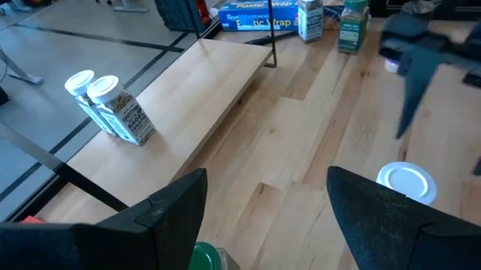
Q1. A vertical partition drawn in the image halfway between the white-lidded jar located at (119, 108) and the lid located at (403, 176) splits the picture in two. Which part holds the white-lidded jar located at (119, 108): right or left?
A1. Left

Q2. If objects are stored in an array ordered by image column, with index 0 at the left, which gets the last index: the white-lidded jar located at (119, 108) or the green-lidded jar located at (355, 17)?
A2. The green-lidded jar

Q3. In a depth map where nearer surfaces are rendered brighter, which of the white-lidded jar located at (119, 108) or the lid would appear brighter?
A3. The lid

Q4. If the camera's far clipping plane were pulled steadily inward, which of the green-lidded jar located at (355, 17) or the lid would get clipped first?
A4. The green-lidded jar

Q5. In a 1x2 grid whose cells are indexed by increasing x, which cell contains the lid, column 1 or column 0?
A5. Column 1

